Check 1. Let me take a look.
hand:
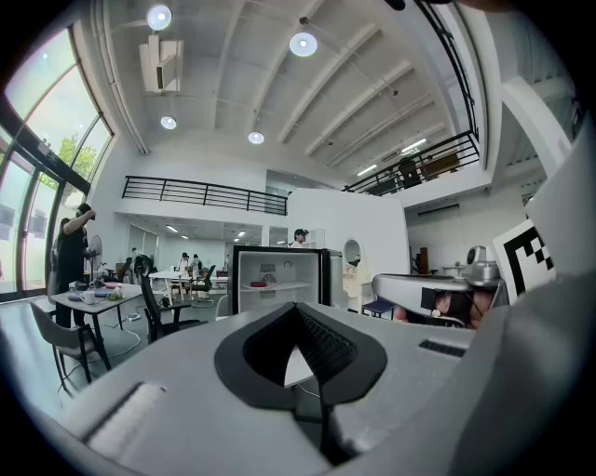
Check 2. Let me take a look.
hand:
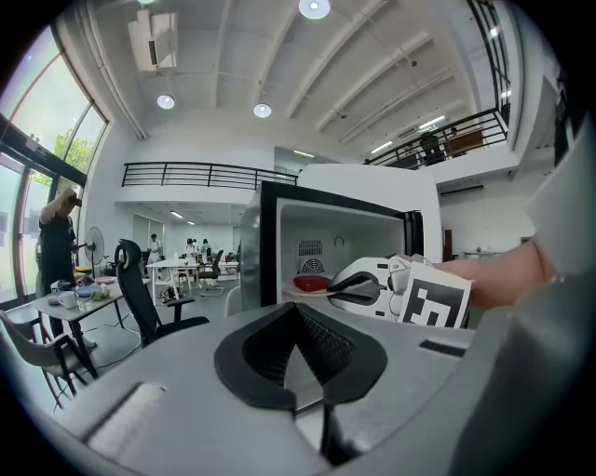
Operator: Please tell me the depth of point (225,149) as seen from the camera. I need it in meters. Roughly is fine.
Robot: Point (225,149) sits 3.7 metres from the camera.
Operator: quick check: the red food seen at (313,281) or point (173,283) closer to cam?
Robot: Checking the red food seen at (313,281) against point (173,283), the one with less depth is the red food seen at (313,281).
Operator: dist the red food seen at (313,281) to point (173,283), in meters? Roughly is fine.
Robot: The segment joining the red food seen at (313,281) and point (173,283) has a length of 3.7 metres.
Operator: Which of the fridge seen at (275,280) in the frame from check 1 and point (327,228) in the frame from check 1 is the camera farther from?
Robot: Measured from the camera, the farther of the fridge seen at (275,280) in the frame from check 1 and point (327,228) in the frame from check 1 is point (327,228) in the frame from check 1.
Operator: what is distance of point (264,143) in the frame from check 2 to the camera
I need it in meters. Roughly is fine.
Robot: Looking through the camera, point (264,143) in the frame from check 2 is about 4.3 metres away.
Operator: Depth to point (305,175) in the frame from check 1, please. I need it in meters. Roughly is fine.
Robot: Judging by eye, point (305,175) in the frame from check 1 is 5.8 metres from the camera.
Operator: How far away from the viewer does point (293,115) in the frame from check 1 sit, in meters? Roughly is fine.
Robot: The camera sees point (293,115) in the frame from check 1 at a depth of 3.8 metres.
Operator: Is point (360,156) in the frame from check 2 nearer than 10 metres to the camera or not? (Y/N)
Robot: Y
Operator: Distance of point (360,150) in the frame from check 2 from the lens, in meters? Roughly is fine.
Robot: Looking through the camera, point (360,150) in the frame from check 2 is about 5.8 metres away.
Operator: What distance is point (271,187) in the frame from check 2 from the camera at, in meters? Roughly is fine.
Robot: The z-distance from the camera to point (271,187) in the frame from check 2 is 0.2 metres.
